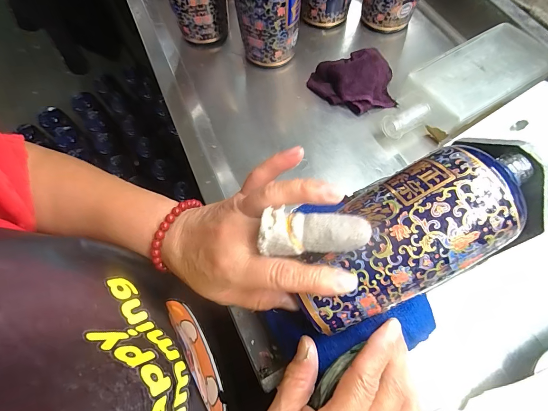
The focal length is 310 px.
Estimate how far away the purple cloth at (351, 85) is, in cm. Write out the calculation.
Endpoints: (308, 88), (391, 69)
Real span ≈ 11.0 cm
Span in pixels = √((391 − 308)² + (88 − 69)²) = 85 px
Depth = focal length × real span ÷ span in pixels = 310 × 11.0 ÷ 85 = 40.1 cm
